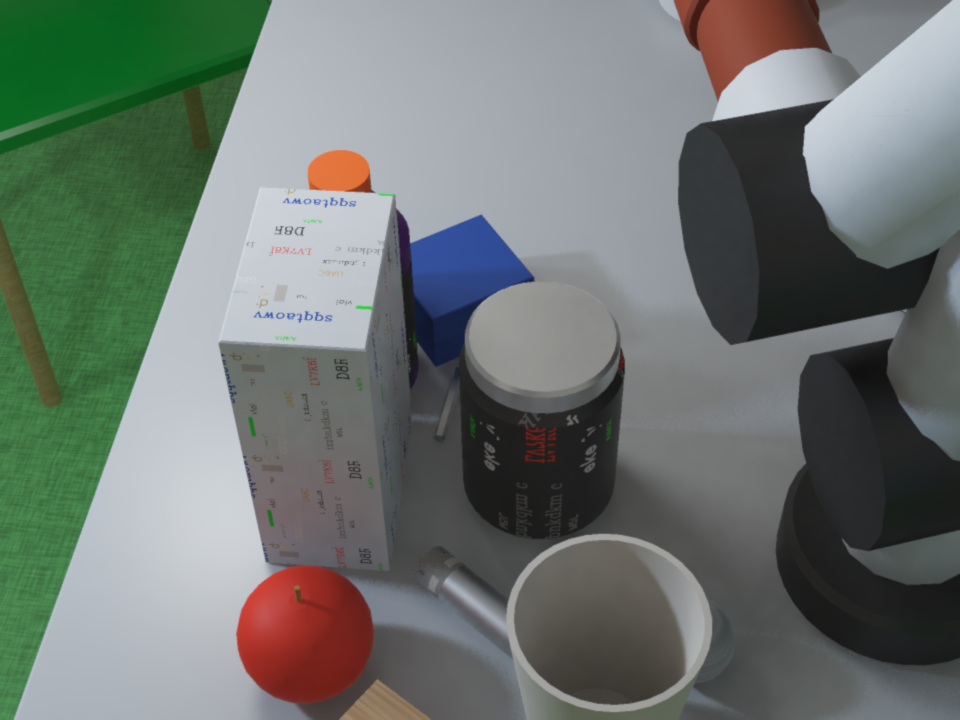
Estimate depth: the box near [458, 282]. [inches]
About 32.6 in.
For this image, determine the depth of the jar near [540, 409]. [inches]
27.0 in.
What's the z-distance of point [900, 407] from the camera (inches)?
Close to 24.6 in.
Find the distance between the battery near [465, 595] and the camera. [inches]
That's 28.4 in.
I'd like the distance from the camera to point [852, 409]. [inches]
Somewhere near 25.1 in.
From the camera, how far is point [687, 486] (inches)?
30.9 in.
Now find how far point [687, 486] is from the box near [458, 282]. [inches]
About 6.5 in.
Is point [6, 442] less than 33 in out from the lens?
Nope
